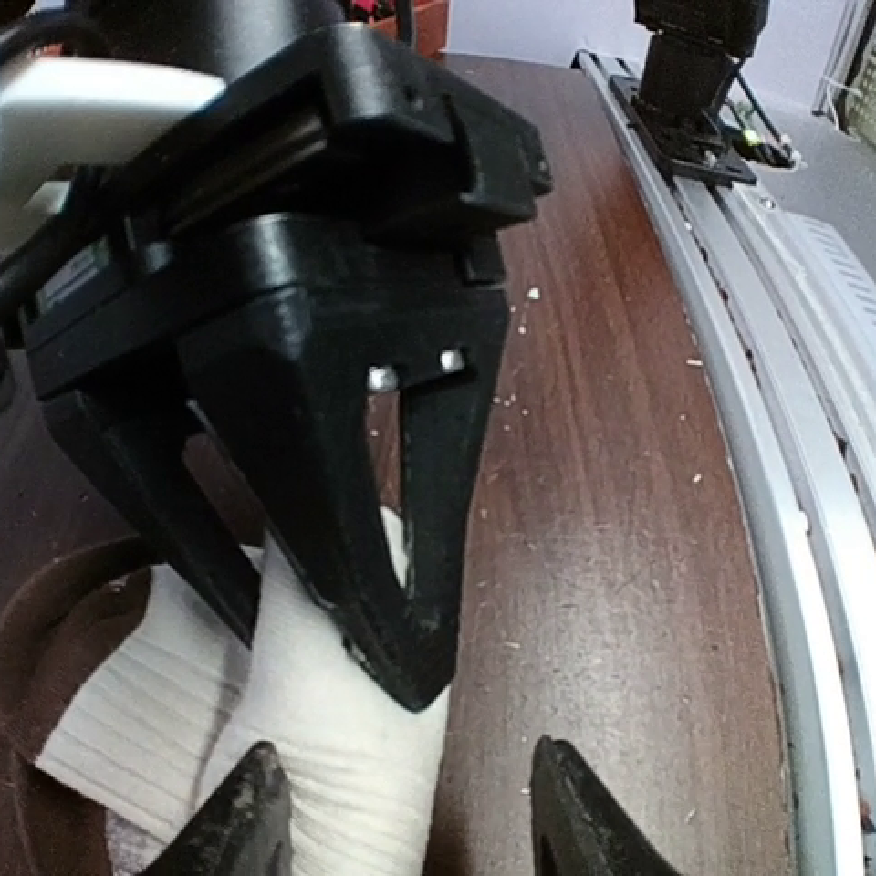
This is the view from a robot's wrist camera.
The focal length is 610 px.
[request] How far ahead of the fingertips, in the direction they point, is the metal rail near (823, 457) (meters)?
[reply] 0.107 meters ahead.
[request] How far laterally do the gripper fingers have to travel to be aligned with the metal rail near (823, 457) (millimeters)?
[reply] About 149 millimeters to the right.
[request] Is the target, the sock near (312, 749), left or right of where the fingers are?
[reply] The sock near (312, 749)? left.
